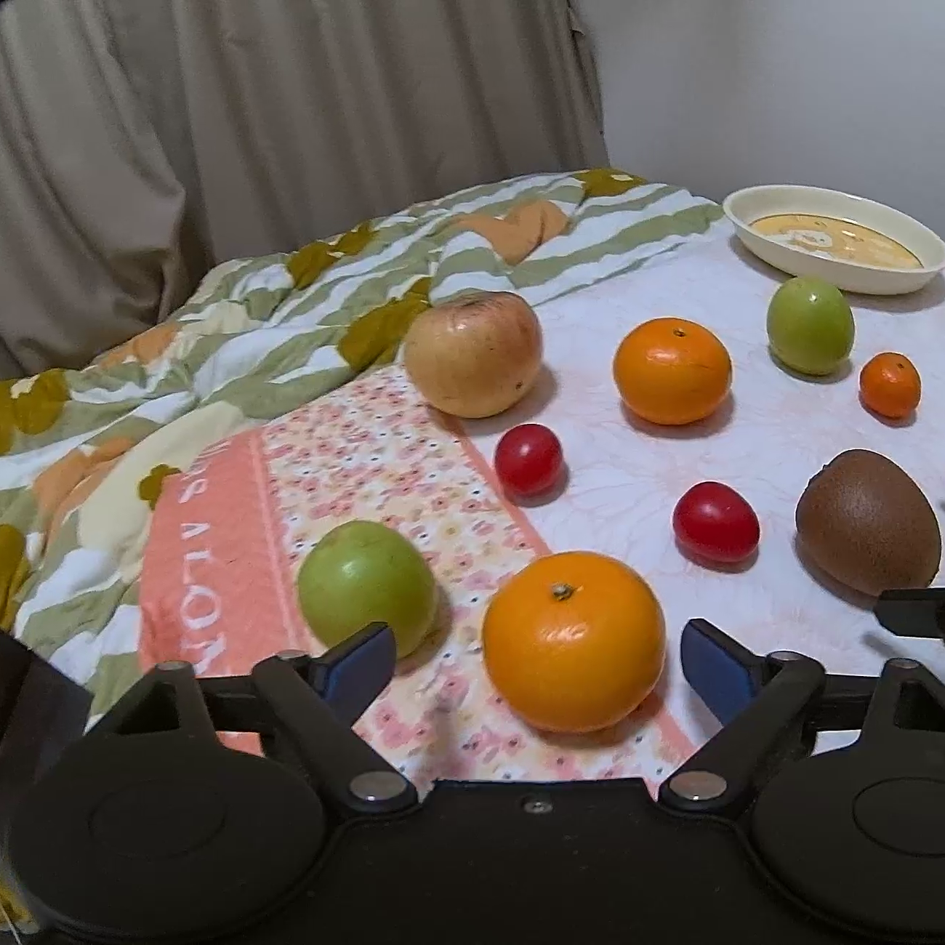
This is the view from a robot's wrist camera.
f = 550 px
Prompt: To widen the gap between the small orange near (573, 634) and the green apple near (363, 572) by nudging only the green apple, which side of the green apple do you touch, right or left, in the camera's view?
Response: right

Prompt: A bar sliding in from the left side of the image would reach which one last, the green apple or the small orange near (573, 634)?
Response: the small orange

